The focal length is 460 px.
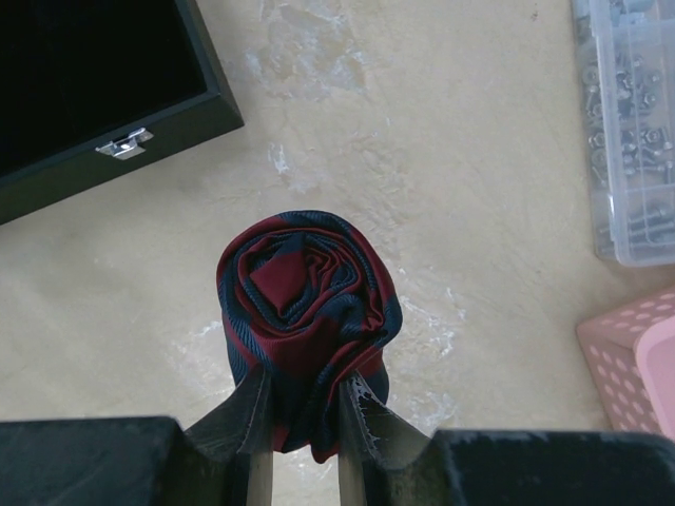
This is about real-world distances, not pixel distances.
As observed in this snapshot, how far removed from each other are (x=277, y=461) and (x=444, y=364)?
0.280 meters

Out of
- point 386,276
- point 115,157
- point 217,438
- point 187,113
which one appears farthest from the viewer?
point 115,157

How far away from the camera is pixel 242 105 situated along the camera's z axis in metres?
0.333

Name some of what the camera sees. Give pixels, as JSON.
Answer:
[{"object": "clear parts organiser", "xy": [661, 136]}]

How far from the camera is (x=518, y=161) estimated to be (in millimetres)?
340

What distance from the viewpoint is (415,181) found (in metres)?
0.338

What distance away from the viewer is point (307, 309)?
13.8 centimetres

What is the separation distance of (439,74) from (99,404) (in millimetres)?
355

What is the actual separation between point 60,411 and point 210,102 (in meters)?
0.266

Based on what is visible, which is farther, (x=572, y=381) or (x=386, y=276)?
(x=572, y=381)

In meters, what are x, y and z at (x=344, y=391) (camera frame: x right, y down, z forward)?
(0.002, 0.035, 0.114)

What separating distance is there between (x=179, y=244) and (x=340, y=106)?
0.155 meters

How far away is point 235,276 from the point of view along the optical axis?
5.77 inches

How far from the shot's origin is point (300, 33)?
33.2cm

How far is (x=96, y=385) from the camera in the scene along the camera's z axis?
1.112ft

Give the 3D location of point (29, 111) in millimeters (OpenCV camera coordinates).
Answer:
(-226, -104, 322)

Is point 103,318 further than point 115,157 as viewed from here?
Yes

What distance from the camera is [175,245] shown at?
1.103 ft
